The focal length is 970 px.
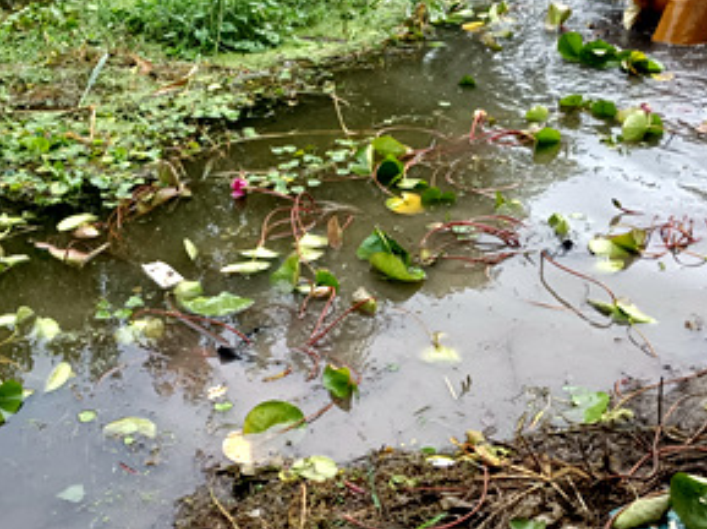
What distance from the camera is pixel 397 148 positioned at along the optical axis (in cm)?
419

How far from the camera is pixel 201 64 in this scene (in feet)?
17.0

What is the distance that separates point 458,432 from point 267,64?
303 cm

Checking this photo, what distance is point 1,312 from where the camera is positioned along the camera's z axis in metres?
3.35

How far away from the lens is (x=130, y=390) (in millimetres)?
2979

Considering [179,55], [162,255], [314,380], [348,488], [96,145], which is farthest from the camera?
[179,55]

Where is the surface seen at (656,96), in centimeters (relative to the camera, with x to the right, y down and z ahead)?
(151, -84, 481)

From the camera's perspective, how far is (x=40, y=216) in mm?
3833

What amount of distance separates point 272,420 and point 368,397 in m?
0.36

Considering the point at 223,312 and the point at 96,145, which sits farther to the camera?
the point at 96,145

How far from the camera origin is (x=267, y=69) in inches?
205

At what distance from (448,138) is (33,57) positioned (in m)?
2.32

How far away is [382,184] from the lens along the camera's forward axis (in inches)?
159

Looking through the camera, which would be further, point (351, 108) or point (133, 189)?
point (351, 108)

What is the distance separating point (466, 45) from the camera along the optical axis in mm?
5542

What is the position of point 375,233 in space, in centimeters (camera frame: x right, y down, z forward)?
(8, -11, 351)

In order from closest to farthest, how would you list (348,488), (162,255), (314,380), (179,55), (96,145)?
(348,488)
(314,380)
(162,255)
(96,145)
(179,55)

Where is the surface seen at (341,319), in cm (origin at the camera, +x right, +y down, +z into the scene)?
(-4, 18, 327)

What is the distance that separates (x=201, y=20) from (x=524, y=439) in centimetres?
353

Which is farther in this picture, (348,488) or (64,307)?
(64,307)

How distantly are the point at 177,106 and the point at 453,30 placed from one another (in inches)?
75.2

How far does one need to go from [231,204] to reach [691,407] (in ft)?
6.49

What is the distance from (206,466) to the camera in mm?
2689
